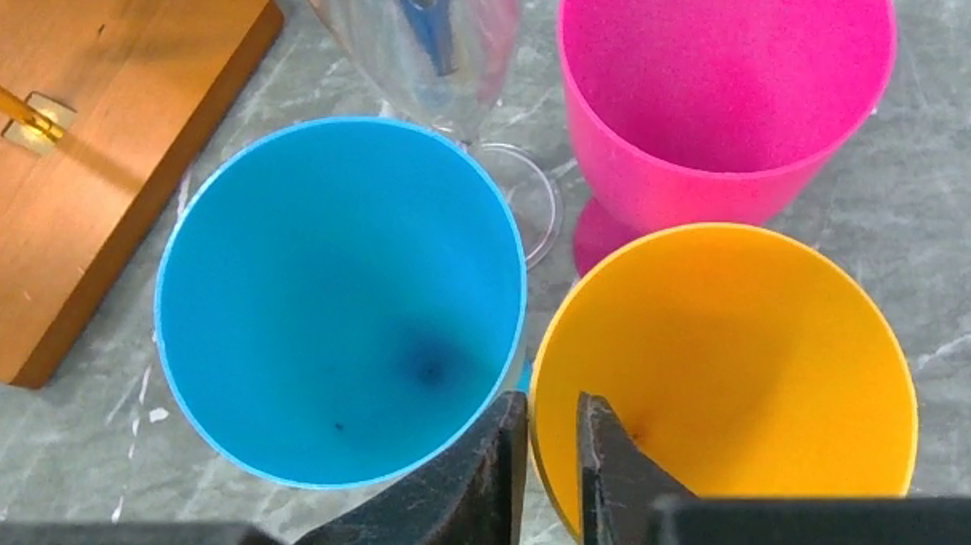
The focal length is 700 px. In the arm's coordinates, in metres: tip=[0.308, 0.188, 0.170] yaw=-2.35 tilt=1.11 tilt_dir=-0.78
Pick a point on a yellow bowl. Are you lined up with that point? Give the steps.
Yellow bowl: pixel (728, 339)
Where the gripper would land if lowered straight down: (565, 458)
Offset right in the picture ≈ 0.047 m
Offset up in the picture ≈ 0.024 m
Picture right, in the arm's axes = (cos(yaw), sin(yaw)) = (cos(-2.35), sin(-2.35)) = (-0.703, -0.711)
Picture up, in the arm's axes = (-sin(yaw), cos(yaw)) = (0.711, -0.703)
Move = offset right * picture right + offset up * picture up = 0.047 * (-0.703, -0.711) + 0.024 * (0.711, -0.703) = (-0.016, -0.050) m
Target = tip + move = (0.308, 0.188) + (-0.016, -0.050) = (0.292, 0.138) m
Distance to move = sqrt((-0.016)^2 + (-0.050)^2) = 0.052 m
Lined up (within 0.02 m)? 0.052 >= 0.02, so no
